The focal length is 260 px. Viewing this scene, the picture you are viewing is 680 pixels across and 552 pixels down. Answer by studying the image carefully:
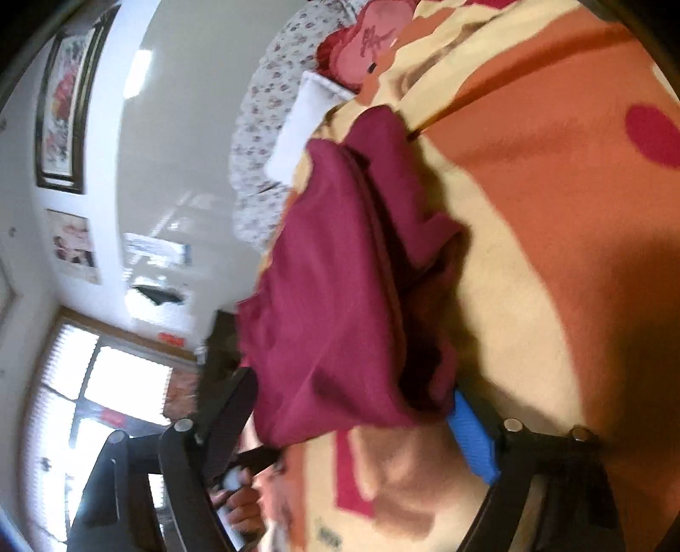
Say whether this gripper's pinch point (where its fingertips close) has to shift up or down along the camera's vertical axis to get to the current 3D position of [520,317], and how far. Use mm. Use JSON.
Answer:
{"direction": "up", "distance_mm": 30}

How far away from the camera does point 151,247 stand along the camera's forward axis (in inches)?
54.79

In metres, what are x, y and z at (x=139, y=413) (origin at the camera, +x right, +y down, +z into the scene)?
(-1.908, 1.064, 1.743)

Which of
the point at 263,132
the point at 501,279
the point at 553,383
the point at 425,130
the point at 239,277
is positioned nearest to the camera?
the point at 553,383

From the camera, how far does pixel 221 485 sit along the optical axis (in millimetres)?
244

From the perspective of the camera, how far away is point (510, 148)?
0.091 m

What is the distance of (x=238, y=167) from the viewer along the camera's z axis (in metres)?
0.892

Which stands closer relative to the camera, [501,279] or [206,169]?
[501,279]

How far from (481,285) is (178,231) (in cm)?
168.4

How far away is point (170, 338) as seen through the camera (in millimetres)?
2161

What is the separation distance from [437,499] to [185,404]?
7.593 ft

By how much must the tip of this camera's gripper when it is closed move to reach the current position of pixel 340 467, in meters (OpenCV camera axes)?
(-0.002, 0.085, 0.034)

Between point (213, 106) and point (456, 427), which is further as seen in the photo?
point (213, 106)

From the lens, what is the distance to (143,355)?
80.61 inches

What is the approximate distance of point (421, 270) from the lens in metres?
0.119

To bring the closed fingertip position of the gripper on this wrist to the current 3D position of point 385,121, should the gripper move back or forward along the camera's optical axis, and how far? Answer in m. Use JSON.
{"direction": "forward", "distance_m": 0.023}

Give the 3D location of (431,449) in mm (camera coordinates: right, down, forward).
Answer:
(42, 71, 105)

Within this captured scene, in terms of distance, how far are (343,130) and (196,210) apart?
1210 mm

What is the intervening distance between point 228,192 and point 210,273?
646 mm

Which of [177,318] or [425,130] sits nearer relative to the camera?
[425,130]

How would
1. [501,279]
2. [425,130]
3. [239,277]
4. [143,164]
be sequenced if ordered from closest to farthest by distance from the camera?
[501,279]
[425,130]
[143,164]
[239,277]

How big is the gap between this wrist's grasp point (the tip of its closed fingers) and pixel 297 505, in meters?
0.217

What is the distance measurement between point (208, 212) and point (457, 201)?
1480 millimetres

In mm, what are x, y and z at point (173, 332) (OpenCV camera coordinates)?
(-1597, 302, 2101)

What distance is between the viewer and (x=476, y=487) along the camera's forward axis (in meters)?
0.076

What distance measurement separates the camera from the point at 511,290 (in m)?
0.092
